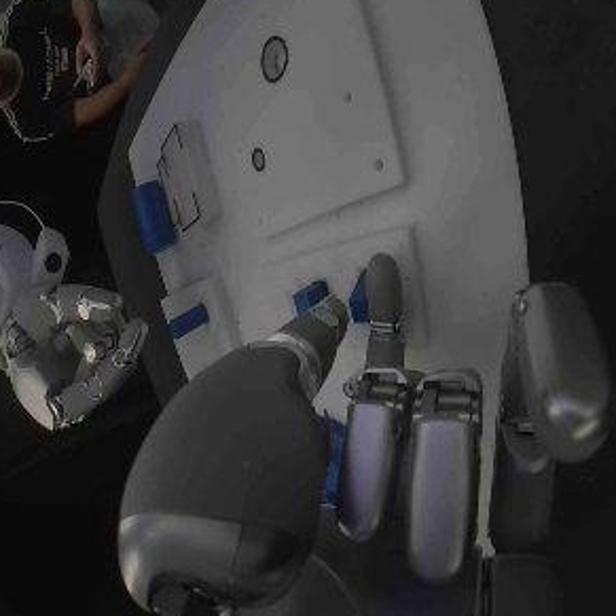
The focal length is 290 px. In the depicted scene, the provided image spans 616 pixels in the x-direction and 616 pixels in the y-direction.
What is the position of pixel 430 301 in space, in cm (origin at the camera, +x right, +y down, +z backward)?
(6.3, -0.4, -14.0)

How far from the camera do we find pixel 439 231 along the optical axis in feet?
0.415

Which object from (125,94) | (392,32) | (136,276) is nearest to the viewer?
(392,32)

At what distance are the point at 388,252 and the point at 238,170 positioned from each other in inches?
4.59

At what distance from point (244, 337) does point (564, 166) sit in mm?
254

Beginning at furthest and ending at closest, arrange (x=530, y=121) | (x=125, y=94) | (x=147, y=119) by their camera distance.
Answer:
(x=125, y=94), (x=147, y=119), (x=530, y=121)

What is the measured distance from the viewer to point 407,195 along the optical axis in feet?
0.432

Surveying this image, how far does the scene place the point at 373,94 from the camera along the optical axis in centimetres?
11.8

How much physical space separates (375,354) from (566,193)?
102 millimetres

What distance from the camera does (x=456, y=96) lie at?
0.337ft

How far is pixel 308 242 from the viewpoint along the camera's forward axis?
181 mm

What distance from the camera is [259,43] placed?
147mm

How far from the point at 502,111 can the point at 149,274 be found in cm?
45.3

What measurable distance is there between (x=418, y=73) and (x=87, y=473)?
1511mm

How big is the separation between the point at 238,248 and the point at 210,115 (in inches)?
3.55

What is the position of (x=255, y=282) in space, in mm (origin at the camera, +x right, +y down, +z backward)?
(-43, -17, -228)

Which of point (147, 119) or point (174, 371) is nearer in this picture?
point (147, 119)

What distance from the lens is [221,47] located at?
18.1 cm

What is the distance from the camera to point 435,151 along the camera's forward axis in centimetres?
11.6

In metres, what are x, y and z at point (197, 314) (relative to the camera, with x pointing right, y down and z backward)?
(-0.106, 0.003, -0.265)

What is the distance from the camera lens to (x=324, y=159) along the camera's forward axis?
145 millimetres

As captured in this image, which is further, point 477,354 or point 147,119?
point 147,119

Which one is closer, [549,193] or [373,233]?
[549,193]
